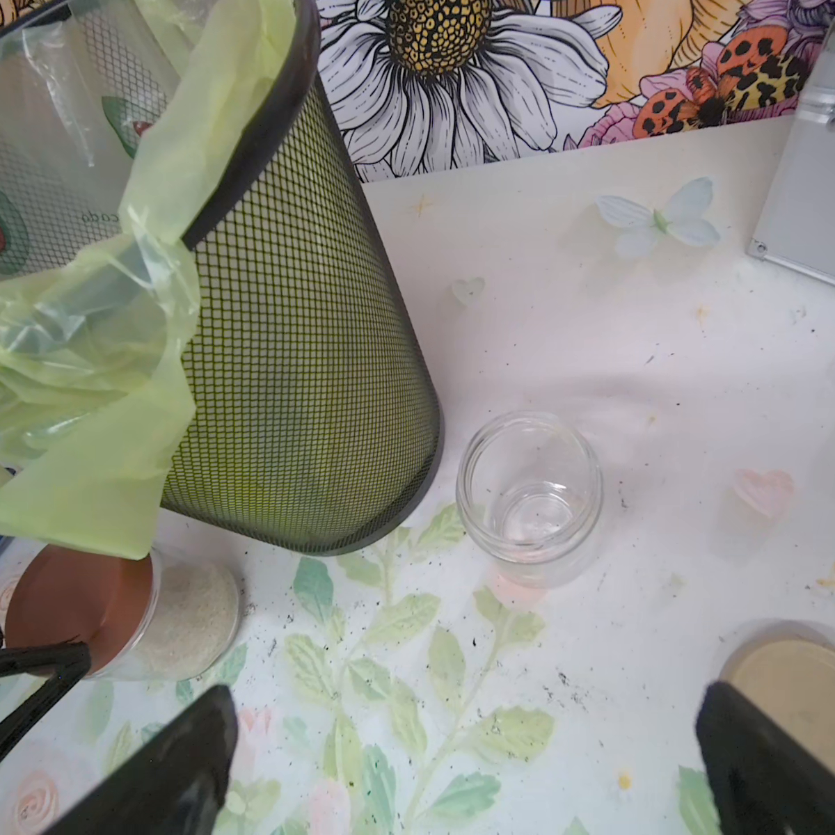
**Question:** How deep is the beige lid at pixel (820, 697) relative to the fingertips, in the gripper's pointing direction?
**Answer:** The beige lid at pixel (820, 697): 0.110 metres.

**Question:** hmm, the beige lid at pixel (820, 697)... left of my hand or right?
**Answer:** Right, I think.

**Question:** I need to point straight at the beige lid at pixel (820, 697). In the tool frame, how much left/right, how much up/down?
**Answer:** The gripper should go 0.194 metres to the right and 0.148 metres down.

